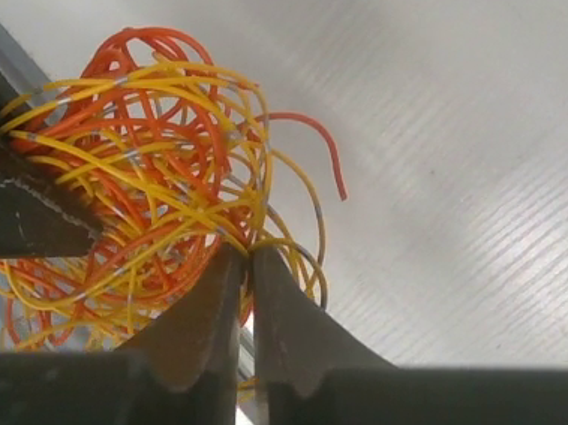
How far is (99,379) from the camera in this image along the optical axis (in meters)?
0.033

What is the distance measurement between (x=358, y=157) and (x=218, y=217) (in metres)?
0.143

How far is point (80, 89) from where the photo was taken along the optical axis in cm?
13.5

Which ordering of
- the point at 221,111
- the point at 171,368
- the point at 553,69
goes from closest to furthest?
the point at 171,368, the point at 221,111, the point at 553,69

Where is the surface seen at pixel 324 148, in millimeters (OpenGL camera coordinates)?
(19, 30, -274)

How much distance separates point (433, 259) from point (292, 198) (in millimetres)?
70

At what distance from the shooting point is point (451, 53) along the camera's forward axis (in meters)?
0.258

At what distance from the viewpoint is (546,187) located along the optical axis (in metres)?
0.253

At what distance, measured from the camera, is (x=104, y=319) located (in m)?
0.157

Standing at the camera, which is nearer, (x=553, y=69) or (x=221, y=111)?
(x=221, y=111)

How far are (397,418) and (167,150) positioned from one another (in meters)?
0.115

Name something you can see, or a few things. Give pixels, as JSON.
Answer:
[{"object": "cables", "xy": [144, 192]}]

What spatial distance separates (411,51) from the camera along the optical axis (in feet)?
0.859

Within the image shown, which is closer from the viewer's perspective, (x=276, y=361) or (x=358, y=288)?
(x=276, y=361)

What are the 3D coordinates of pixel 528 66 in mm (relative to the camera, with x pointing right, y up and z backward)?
(104, 63, -251)

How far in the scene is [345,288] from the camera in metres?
0.276

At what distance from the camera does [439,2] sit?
0.846 feet

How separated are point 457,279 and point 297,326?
0.187 metres
